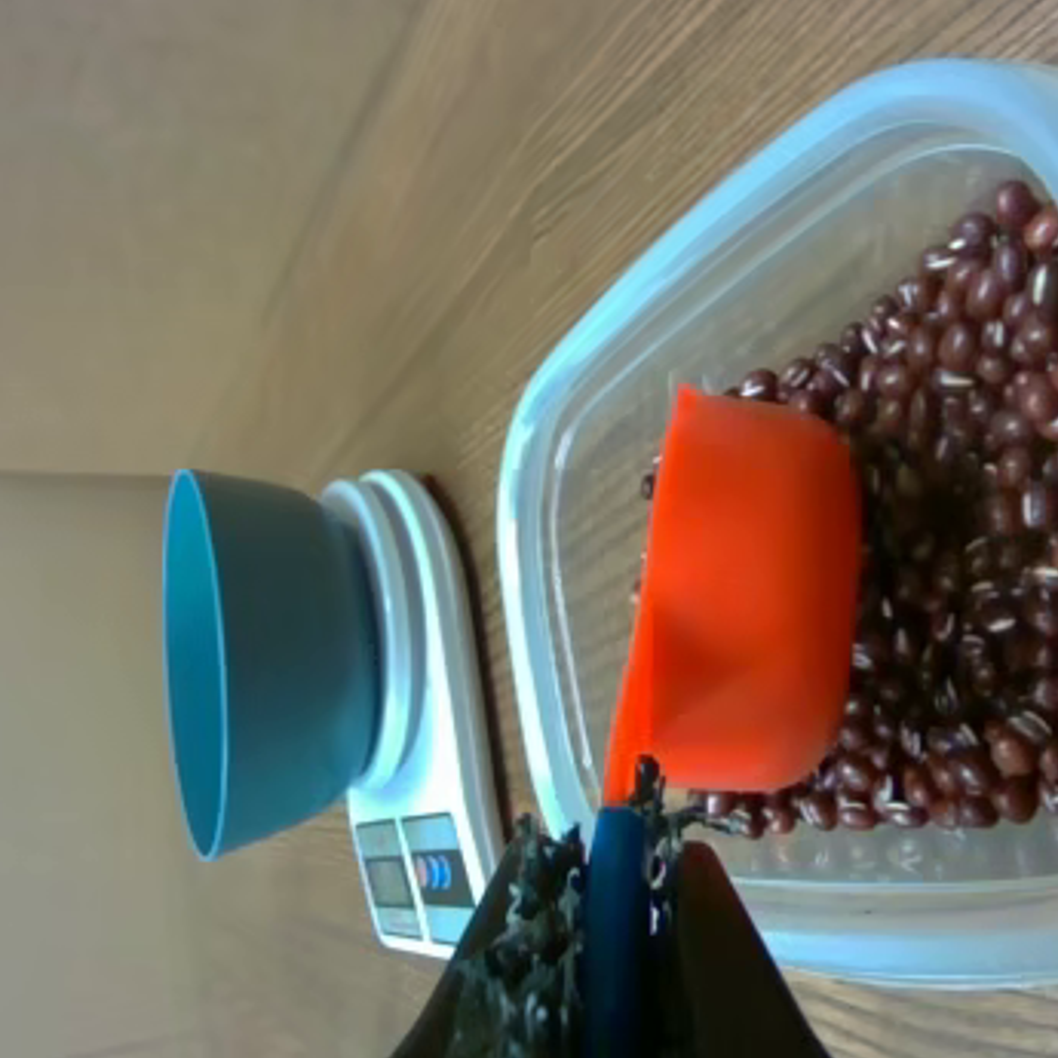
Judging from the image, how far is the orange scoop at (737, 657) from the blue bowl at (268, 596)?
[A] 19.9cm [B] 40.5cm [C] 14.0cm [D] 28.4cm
D

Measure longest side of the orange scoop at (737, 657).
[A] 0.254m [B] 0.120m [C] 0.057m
C

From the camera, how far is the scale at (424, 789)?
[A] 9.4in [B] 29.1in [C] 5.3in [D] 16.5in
D

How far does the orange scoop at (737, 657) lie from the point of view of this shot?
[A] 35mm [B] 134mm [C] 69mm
B

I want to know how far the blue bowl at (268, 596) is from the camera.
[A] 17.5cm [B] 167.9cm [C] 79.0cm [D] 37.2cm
D

